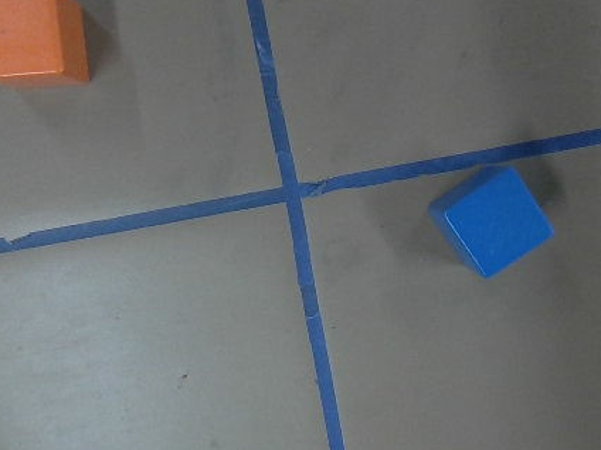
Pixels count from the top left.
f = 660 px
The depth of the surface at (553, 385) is 44.5 cm.
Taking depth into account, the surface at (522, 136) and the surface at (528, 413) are 18.9 cm apart.
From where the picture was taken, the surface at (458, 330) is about 44.1 cm away.
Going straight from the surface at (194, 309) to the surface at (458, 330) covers 17.8 cm.
